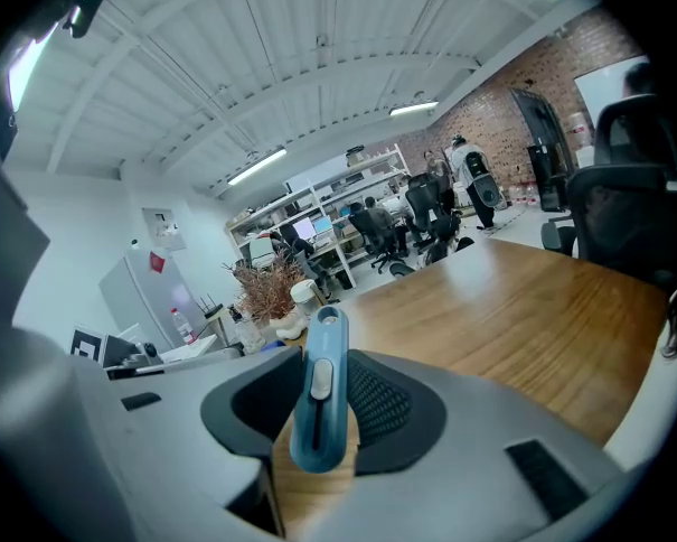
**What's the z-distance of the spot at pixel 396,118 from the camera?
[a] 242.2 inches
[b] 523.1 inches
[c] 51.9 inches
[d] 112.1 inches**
[d]

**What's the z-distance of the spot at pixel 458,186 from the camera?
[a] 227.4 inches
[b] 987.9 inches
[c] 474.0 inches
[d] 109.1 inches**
[d]

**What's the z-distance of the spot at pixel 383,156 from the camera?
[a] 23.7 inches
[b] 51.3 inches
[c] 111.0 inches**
[c]

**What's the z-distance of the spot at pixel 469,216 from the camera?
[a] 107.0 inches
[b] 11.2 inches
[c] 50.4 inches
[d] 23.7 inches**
[a]

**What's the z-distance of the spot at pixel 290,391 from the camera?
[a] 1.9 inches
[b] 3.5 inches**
[b]

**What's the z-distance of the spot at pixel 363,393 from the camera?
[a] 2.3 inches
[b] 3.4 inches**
[b]

